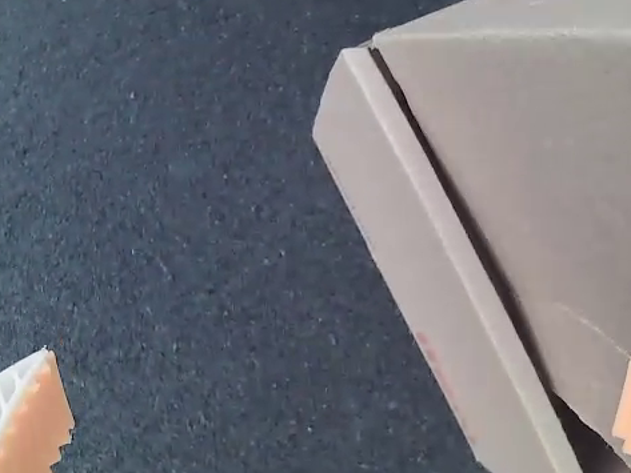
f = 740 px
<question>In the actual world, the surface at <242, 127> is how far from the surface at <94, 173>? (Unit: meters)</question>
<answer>As the crow flies, the surface at <242, 127> to the surface at <94, 173> is 0.053 meters.</answer>
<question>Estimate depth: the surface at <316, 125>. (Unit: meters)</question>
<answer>Seen from the camera, the surface at <316, 125> lies at a depth of 0.232 meters.</answer>
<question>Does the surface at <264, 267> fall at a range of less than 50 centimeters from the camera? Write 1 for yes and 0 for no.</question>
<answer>1</answer>
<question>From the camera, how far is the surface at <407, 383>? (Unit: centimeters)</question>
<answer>Relative to the camera, the surface at <407, 383> sits at a depth of 24.1 centimeters.</answer>
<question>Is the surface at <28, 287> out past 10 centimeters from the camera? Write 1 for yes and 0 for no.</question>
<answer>1</answer>
